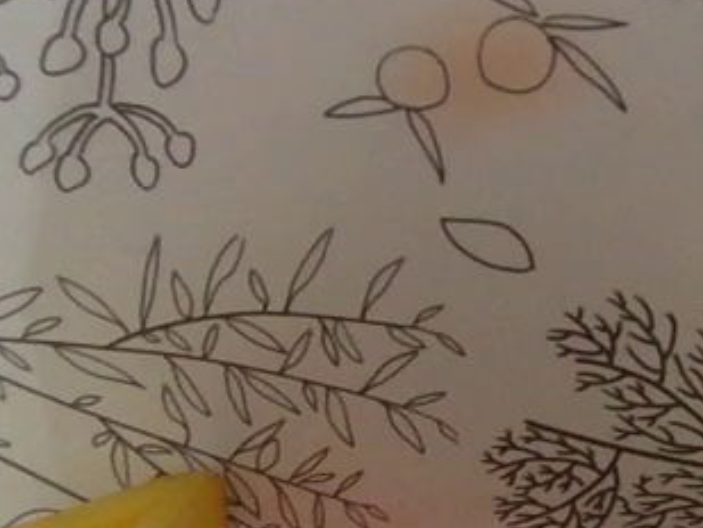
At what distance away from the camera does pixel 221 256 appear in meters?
0.086

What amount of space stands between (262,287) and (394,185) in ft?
0.055

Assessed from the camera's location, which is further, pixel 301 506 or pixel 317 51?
pixel 301 506

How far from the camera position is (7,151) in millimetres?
86

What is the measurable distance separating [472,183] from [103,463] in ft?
0.163

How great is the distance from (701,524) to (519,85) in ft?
0.166

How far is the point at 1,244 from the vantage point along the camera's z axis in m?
0.090

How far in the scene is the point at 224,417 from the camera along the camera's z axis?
0.094m

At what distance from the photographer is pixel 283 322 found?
88 millimetres

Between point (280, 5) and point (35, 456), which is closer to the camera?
point (280, 5)

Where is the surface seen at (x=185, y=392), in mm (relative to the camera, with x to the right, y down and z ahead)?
(-16, 13, 94)

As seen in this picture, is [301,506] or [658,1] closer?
[658,1]

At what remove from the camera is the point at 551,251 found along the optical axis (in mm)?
80

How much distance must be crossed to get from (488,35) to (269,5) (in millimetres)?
19

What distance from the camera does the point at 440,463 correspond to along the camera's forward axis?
9.2 cm

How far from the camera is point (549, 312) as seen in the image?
0.083 metres

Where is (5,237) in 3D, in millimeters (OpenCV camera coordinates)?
(-32, -3, 90)

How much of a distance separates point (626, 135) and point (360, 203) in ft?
0.081

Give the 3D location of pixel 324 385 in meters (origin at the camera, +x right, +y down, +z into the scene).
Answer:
(-0.002, 0.012, 0.091)

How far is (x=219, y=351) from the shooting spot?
0.091 metres

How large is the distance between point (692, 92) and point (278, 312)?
44 millimetres
